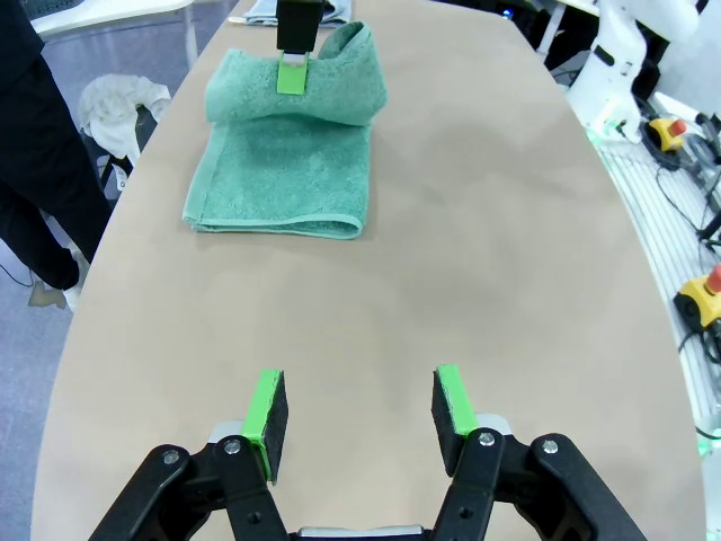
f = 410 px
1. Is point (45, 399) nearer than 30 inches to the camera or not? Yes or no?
no
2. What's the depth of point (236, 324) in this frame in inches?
12.3 inches
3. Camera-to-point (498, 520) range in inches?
9.8 inches
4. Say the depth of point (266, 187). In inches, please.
15.2 inches
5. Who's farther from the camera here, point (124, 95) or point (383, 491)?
point (124, 95)
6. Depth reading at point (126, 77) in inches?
44.5 inches
